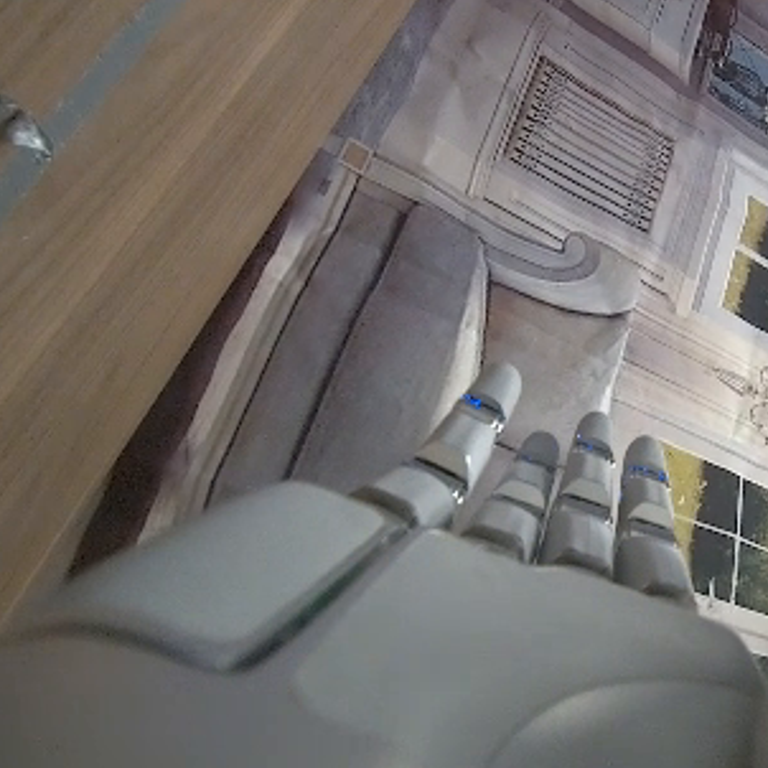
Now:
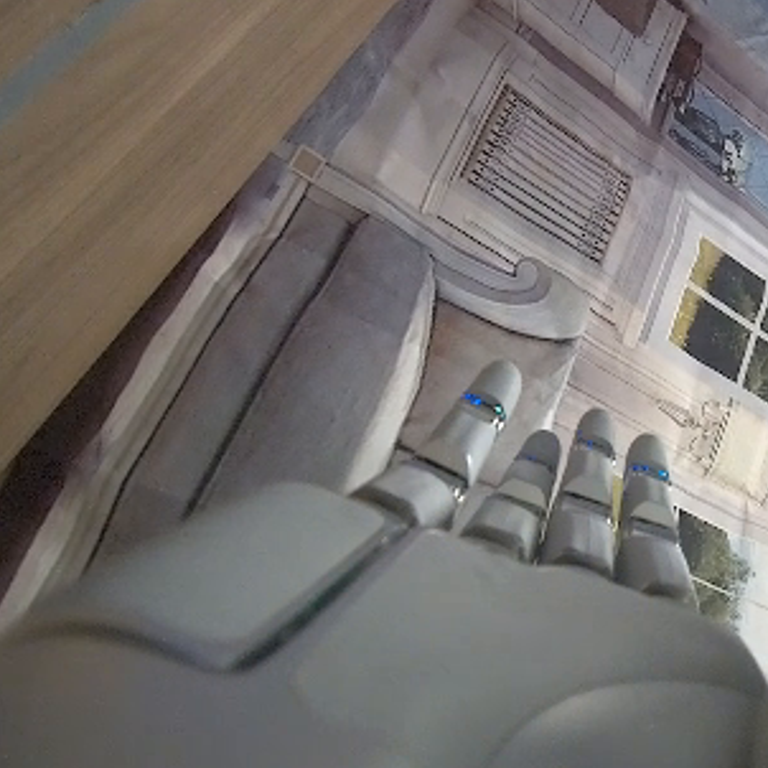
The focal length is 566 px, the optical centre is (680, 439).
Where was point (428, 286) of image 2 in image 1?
[480, 269]
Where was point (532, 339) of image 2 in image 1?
[585, 316]
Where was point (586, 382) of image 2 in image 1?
[641, 356]
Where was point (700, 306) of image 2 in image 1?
[752, 269]
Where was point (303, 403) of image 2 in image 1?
[371, 395]
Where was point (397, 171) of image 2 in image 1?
[442, 156]
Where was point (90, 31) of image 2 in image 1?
[149, 25]
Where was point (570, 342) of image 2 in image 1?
[623, 316]
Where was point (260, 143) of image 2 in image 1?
[310, 138]
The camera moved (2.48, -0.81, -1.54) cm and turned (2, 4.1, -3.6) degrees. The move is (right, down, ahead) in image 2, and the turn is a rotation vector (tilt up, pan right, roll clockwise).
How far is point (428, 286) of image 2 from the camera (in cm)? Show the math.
Same point in image 1: (480, 269)
Lens distortion: small, but non-square pixels can throw off triangulation
Depth ≈ 59.7 cm
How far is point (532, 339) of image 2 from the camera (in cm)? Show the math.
Same point in image 1: (585, 316)
Lens distortion: small, but non-square pixels can throw off triangulation
Depth ≈ 65.6 cm
